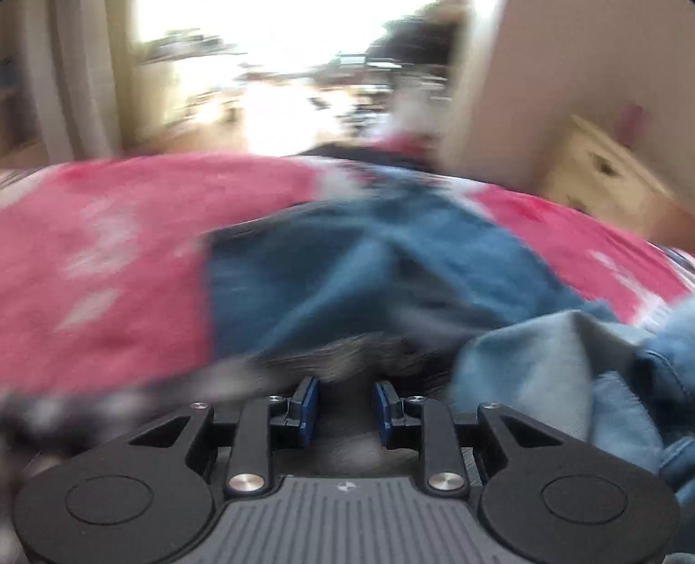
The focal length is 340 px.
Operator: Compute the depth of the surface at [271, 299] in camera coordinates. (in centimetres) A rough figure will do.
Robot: It's about 23 centimeters away.
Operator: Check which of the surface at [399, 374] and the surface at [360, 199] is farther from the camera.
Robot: Farther: the surface at [360, 199]
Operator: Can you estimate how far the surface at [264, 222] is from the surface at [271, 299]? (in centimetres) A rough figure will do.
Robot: They're about 7 centimeters apart.
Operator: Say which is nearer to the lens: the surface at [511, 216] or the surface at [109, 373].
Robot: The closer one is the surface at [109, 373].
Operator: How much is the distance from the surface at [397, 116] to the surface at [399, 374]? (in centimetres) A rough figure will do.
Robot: Around 150 centimeters.
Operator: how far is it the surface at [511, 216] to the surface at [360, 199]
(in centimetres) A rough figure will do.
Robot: They're about 19 centimeters apart.
